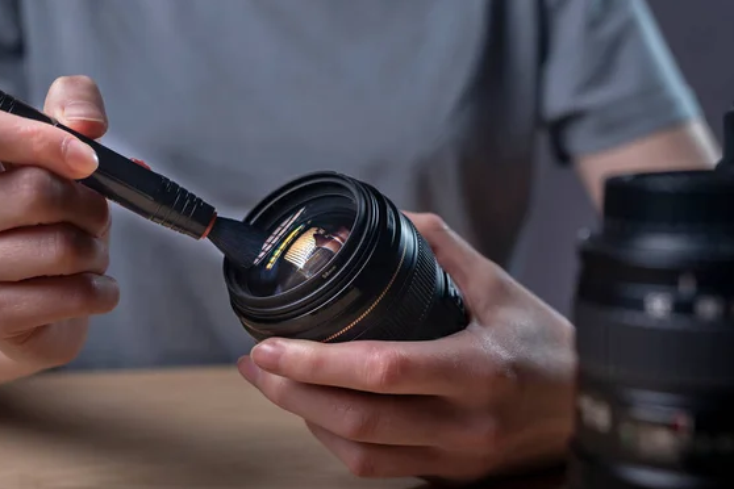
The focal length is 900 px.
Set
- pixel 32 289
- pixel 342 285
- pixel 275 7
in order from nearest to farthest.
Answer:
pixel 342 285, pixel 32 289, pixel 275 7

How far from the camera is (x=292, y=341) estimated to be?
1.33ft

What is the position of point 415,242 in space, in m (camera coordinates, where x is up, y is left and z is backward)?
(0.00, -0.02, -0.43)

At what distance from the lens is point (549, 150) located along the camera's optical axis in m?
0.92

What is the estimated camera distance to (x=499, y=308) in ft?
1.60

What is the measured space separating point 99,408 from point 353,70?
1.21ft

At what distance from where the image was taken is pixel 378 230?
0.40m

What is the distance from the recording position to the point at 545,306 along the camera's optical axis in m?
0.52

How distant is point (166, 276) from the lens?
834 millimetres

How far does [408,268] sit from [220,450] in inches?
7.3

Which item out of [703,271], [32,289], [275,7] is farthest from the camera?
[275,7]

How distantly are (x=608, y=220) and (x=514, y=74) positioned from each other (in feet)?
1.81

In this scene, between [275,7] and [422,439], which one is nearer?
[422,439]

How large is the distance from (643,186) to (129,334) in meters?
0.66

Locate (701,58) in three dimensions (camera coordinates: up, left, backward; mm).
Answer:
(219, -394, -1064)

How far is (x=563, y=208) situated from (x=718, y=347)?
852mm

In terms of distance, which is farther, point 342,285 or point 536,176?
point 536,176

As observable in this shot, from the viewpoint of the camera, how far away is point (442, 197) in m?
0.84

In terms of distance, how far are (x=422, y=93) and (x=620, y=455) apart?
0.55 m

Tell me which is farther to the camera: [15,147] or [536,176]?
[536,176]

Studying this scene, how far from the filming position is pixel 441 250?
51cm

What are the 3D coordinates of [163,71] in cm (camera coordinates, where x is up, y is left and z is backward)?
(15, 18, -80)

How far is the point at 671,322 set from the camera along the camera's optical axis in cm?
28
